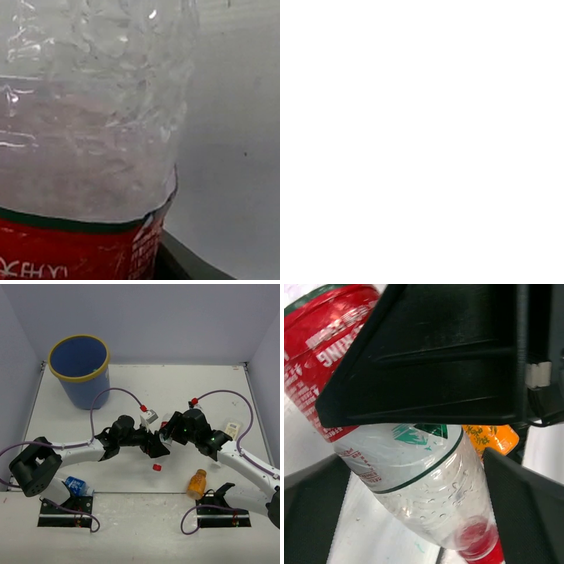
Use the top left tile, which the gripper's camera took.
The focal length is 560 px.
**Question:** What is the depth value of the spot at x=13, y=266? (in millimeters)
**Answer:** 91 millimeters

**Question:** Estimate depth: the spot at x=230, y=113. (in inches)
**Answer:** 10.0 inches

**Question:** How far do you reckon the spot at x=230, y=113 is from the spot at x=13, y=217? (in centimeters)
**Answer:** 17.8 centimeters

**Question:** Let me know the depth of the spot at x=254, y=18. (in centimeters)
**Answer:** 24.3 centimeters

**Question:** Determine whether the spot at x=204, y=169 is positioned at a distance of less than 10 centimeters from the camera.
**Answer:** no

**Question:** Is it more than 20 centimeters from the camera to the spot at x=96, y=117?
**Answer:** no

